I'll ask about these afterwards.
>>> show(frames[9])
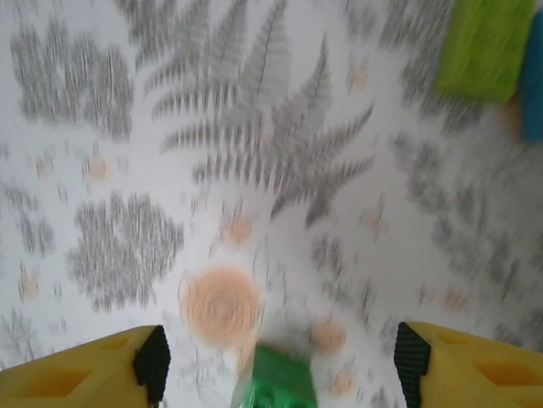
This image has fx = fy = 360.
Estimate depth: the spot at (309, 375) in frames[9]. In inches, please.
7.0 inches.
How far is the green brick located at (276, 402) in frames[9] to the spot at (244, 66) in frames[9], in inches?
6.3 inches.
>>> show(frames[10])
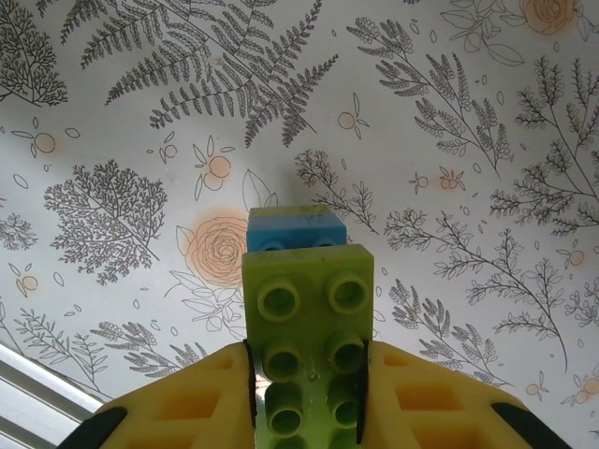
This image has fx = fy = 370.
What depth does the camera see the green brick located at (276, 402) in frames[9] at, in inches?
5.9 inches.
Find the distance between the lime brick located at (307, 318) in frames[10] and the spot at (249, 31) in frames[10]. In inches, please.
5.6 inches.
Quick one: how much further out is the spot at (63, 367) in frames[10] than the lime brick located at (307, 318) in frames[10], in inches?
4.4 inches.
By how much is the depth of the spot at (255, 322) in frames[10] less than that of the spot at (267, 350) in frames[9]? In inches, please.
4.0 inches.
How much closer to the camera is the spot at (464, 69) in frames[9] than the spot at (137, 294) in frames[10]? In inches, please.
1.1 inches.
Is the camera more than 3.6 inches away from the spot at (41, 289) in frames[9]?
Yes.
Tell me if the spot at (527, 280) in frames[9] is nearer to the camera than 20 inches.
Yes.
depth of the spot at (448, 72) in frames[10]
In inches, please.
7.2 inches.
